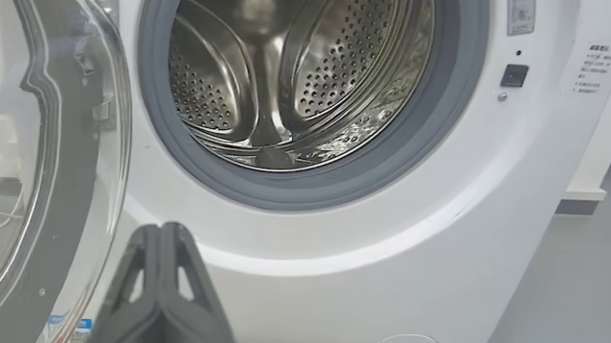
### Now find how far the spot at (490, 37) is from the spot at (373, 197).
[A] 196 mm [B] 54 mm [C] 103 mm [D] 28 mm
[A] 196 mm

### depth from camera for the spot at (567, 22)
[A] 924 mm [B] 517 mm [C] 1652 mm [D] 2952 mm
[B] 517 mm

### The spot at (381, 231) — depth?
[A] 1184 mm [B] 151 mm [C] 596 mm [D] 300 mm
[C] 596 mm

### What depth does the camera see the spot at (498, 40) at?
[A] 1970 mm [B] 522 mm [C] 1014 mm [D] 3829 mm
[B] 522 mm

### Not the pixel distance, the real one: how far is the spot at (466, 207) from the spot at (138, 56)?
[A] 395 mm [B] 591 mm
[A] 395 mm

